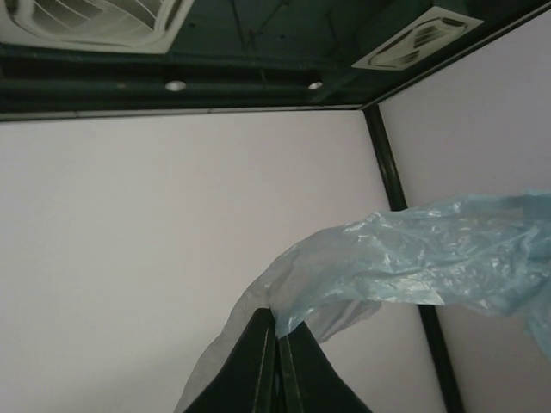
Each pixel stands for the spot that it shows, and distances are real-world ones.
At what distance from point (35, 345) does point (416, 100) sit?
82.0 cm

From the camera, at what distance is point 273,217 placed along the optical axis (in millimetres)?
619

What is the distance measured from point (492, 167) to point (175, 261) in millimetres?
616

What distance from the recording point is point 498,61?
61.4 centimetres

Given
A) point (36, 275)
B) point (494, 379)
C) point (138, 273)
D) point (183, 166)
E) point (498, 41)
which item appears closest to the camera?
point (36, 275)

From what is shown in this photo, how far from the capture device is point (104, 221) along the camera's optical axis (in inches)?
18.13

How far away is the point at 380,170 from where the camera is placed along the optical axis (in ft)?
2.712

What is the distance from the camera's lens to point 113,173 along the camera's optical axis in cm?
47.9

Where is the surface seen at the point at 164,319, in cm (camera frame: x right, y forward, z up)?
(-15.5, 48.3, -16.1)

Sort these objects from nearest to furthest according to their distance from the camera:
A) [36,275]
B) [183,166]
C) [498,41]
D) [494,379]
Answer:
[36,275] → [183,166] → [498,41] → [494,379]

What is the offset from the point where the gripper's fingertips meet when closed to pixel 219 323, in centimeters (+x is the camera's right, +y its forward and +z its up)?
(-8.4, 43.1, -14.6)

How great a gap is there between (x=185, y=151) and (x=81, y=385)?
35.4 centimetres

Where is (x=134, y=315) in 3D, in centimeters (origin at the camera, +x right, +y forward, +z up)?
(-19.0, 46.1, -14.9)

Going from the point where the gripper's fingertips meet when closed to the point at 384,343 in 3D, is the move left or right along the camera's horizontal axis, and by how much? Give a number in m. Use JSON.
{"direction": "right", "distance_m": 0.236}

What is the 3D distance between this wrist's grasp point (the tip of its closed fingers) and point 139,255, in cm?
43.0

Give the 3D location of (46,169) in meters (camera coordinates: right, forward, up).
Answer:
(-0.294, 0.434, 0.050)

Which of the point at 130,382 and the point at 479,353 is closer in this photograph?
the point at 130,382

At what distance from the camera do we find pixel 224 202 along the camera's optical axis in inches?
22.38

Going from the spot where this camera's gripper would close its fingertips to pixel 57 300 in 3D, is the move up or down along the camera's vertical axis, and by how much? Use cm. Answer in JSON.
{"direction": "down", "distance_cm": 8.2}

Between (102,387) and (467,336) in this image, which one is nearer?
(102,387)

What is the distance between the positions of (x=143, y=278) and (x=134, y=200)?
0.368 ft

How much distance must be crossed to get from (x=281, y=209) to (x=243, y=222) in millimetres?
89

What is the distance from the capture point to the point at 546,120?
572 millimetres

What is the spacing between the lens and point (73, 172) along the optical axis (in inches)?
17.76

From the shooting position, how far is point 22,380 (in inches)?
15.25

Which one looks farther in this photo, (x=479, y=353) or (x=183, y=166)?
(x=479, y=353)

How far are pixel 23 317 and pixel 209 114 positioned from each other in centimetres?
39.6
